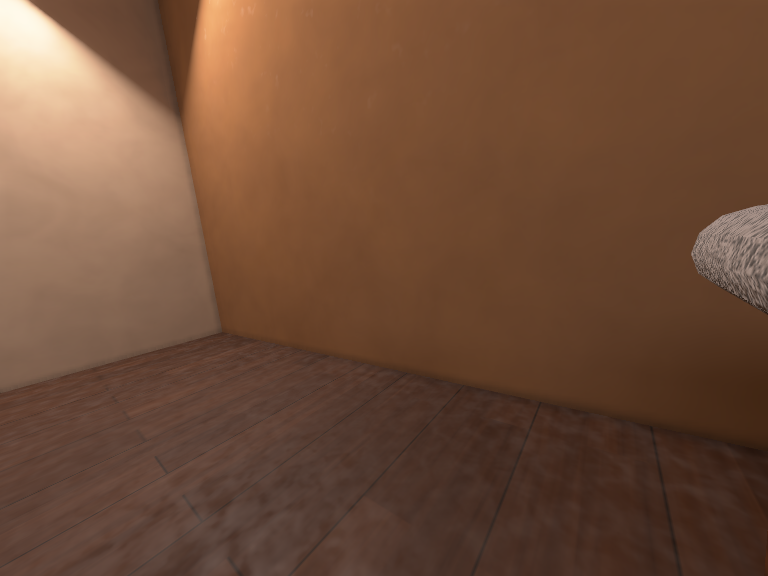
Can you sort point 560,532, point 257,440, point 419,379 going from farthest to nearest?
point 419,379 → point 257,440 → point 560,532

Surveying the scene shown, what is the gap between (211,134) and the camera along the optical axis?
5.981 ft

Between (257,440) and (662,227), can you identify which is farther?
(257,440)

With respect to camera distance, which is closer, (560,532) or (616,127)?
(560,532)

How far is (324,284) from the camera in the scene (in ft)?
4.512

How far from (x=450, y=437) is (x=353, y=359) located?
68.5 centimetres

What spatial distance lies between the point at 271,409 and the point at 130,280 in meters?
1.614

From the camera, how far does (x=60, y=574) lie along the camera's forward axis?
19.57 inches

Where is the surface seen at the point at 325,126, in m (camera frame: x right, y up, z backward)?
(-0.248, 0.684, -1.191)

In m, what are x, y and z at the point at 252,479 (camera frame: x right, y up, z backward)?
(-0.312, -0.454, -0.667)

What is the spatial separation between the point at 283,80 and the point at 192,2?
1.083 m

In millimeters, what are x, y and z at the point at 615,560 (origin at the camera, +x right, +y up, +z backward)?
(348, -410, -423)

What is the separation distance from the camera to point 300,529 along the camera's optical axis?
0.529m

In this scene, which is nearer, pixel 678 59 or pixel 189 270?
pixel 678 59

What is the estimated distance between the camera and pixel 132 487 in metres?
0.686

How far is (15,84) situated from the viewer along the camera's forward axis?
1496mm

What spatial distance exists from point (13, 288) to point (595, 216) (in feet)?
8.551

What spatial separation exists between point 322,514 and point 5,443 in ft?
4.053

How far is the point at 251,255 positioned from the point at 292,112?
0.870 metres

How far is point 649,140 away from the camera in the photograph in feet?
1.999

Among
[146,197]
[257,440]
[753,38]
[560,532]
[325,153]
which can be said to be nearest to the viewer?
[560,532]

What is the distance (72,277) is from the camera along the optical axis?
5.411 ft

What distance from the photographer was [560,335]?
78.0cm
